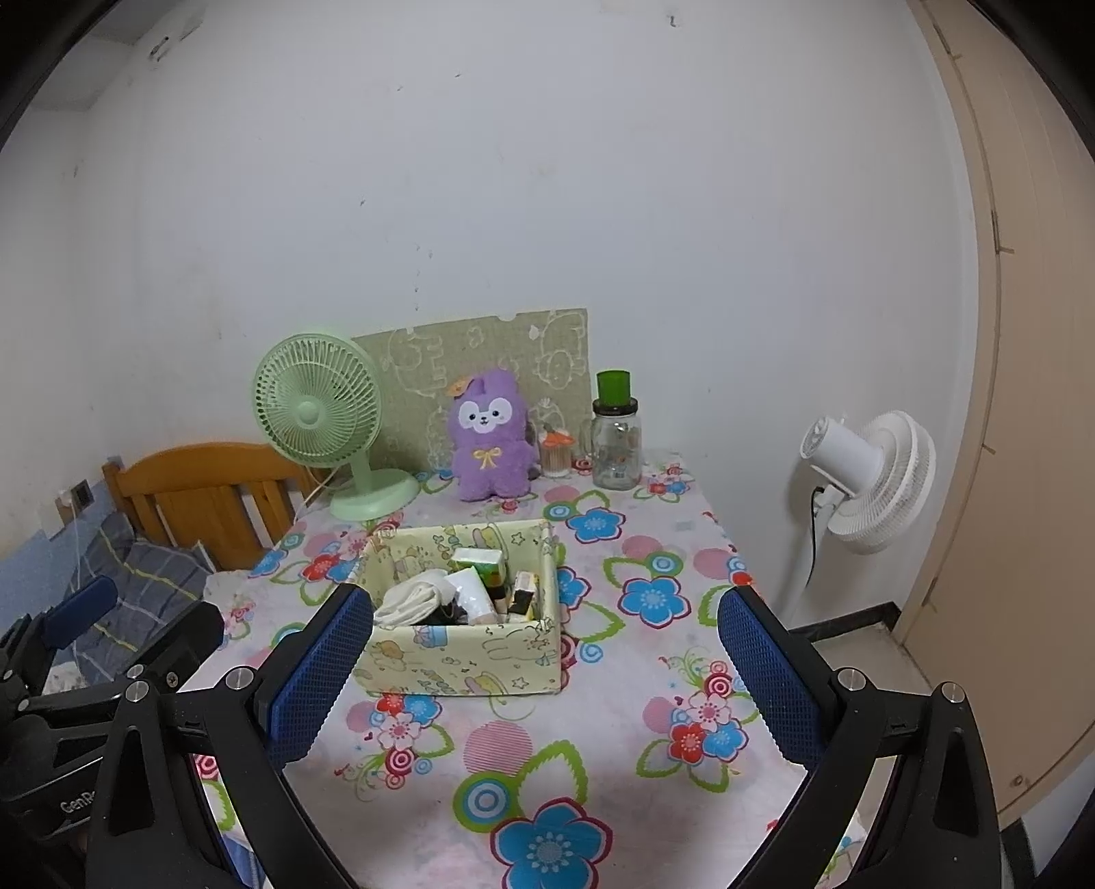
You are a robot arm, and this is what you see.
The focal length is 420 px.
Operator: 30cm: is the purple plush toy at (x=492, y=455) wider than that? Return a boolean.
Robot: False
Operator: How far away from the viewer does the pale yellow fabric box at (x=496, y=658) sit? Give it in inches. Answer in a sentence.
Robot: The estimated depth of the pale yellow fabric box at (x=496, y=658) from the camera is 12.4in.
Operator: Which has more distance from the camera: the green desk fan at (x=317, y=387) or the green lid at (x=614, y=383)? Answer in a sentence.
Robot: From the camera's viewpoint, the farther of the green lid at (x=614, y=383) and the green desk fan at (x=317, y=387) is the green lid.
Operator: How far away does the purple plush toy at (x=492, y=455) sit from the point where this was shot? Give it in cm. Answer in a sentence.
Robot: In this image, the depth of the purple plush toy at (x=492, y=455) is roughly 67.8cm.
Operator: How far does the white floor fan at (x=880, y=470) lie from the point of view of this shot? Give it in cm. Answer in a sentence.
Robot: Measured from the camera, the white floor fan at (x=880, y=470) is 59.4cm away.
